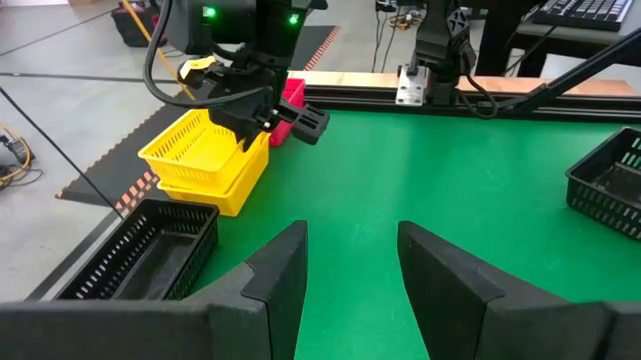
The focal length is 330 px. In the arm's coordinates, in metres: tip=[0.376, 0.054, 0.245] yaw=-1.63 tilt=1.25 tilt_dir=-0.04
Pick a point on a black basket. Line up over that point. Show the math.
Black basket: pixel (145, 265)
Spot straight below the gripper: below the image
Offset right in the image ≈ -0.253 m
Offset up in the image ≈ 0.179 m
Image right, in the arm's axes = (cos(yaw), sin(yaw)) = (cos(-1.63), sin(-1.63)) = (-0.059, -0.998)
Image up, in the arm's axes = (-sin(yaw), cos(yaw)) = (0.998, -0.059)
Move = offset right × image right + offset up × image up = -0.253 × (-0.059, -0.998) + 0.179 × (0.998, -0.059) = (0.194, 0.242) m
Goal = tip + move = (0.376, 0.054) + (0.194, 0.242) = (0.570, 0.296) m
Length of the move = √(0.194² + 0.242²) = 0.310 m
Lined up before moving (within 0.02 m)? 0.310 ≥ 0.02, so no
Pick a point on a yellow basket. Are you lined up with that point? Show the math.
Yellow basket: pixel (185, 150)
Spot straight below the gripper: below the image
Offset right in the image ≈ -0.234 m
Offset up in the image ≈ 0.345 m
Image right, in the arm's axes = (cos(yaw), sin(yaw)) = (cos(-1.63), sin(-1.63)) = (-0.059, -0.998)
Image up, in the arm's axes = (-sin(yaw), cos(yaw)) = (0.998, -0.059)
Move = offset right × image right + offset up × image up = -0.234 × (-0.059, -0.998) + 0.345 × (0.998, -0.059) = (0.358, 0.213) m
Goal = tip + move = (0.376, 0.054) + (0.358, 0.213) = (0.734, 0.267) m
Length of the move = √(0.358² + 0.213²) = 0.417 m
Lined up (within 0.02 m)? 0.417 ≥ 0.02, so no
